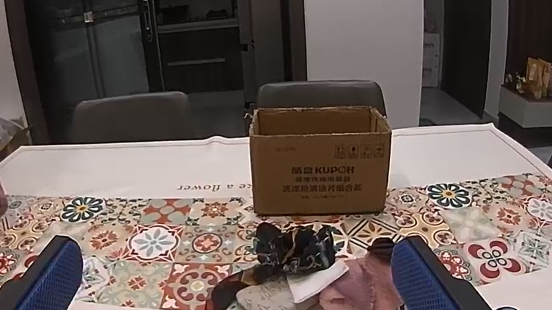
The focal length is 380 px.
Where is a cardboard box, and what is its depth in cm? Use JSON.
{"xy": [317, 161], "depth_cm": 59.4}
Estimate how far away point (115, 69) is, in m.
1.929
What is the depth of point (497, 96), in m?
2.509
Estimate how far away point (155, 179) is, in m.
0.811
